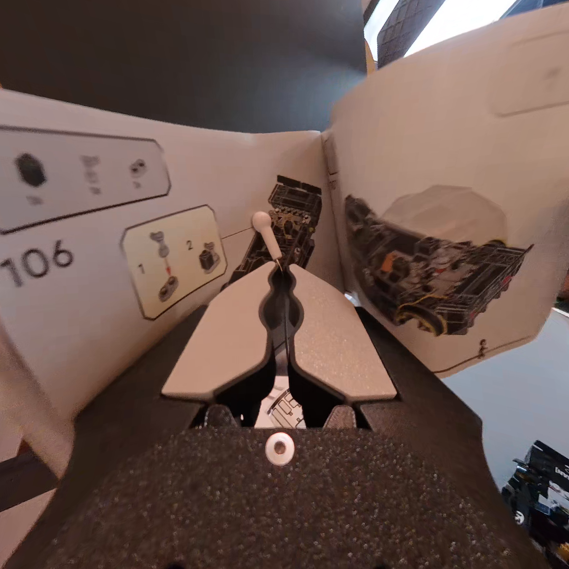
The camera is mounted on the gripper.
How far does the point at (414, 173) sit from the thin white-headed pin at (265, 229)?

7.1 centimeters

From where this photo was taken, how far away is the point at (265, 383)?

7.2 centimeters

Looking at this photo, is the thin white-headed pin at (265, 229) or the white desk at (508, 415) farther from where the picture was taken?

The white desk

How far does the open instruction booklet at (215, 172) lie from the point of view of this shot?

10.3 centimeters

Tell me the distance between the camera and the partly built black lego model at (542, 498).

20.7 centimeters

